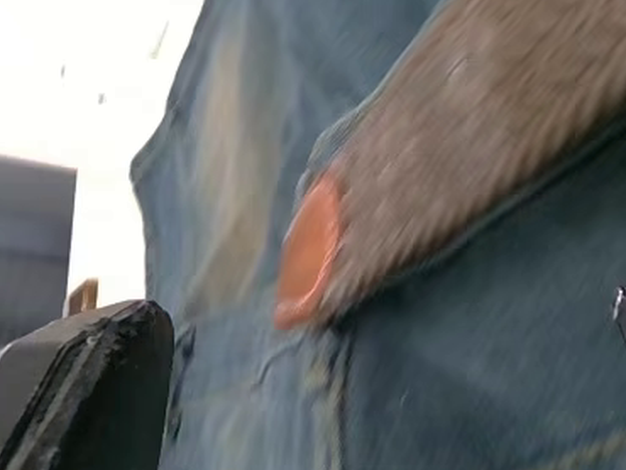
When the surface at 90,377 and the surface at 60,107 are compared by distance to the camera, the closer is the surface at 90,377.
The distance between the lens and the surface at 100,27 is 23.9 inches.
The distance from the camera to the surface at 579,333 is 4.3 inches.
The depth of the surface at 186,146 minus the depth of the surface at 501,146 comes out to 12.7 inches.
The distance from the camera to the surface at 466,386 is 5.0 inches.
